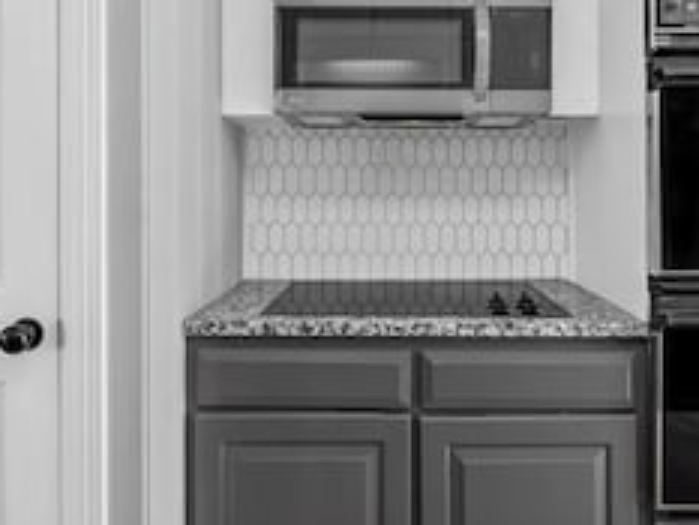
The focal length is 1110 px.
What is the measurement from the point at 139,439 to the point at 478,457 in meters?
0.80

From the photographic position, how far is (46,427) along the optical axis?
2.26 m

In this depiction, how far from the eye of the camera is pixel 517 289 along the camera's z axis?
3263mm

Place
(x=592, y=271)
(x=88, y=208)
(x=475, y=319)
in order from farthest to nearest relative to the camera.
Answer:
1. (x=592, y=271)
2. (x=475, y=319)
3. (x=88, y=208)

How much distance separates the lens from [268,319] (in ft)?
8.51

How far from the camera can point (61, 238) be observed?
2224 millimetres

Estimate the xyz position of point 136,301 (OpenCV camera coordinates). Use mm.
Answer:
(-427, 75, 2259)

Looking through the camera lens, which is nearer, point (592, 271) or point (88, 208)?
point (88, 208)

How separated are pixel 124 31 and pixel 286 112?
2.79ft

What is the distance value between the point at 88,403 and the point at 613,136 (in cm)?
147

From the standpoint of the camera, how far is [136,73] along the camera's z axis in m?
2.21

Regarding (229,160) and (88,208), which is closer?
(88,208)

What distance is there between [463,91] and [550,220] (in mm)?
669

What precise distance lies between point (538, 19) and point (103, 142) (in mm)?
1303

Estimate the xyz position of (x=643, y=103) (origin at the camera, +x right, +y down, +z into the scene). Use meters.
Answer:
(0.69, -0.37, 2.54)

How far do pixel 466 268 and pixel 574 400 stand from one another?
2.97 ft

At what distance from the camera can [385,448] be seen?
103 inches

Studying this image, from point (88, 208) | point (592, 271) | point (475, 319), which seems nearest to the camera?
point (88, 208)

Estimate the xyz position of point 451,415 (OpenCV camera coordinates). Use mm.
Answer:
(239, 352, 2597)

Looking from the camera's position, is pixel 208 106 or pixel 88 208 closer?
pixel 88 208

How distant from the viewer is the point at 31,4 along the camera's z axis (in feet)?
7.19

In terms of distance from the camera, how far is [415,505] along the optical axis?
8.57 feet

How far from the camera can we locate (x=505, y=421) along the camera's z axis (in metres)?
2.59
